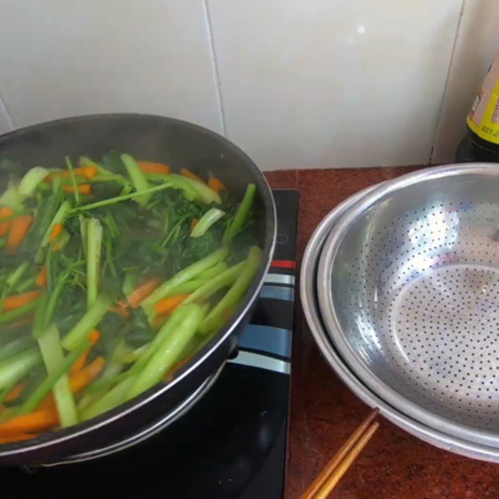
Between the bok choy stalk near (x=62, y=382) and the carrot stick near (x=76, y=171), the nearer to the camera turns out to be the bok choy stalk.
Depth comparison of the spot at pixel (x=436, y=55) and the spot at pixel (x=184, y=325): the farther is the spot at pixel (x=436, y=55).
The spot at pixel (x=445, y=345) lies at roughly 69 cm from the camera.
The depth at the spot at pixel (x=178, y=37) is 74 cm.
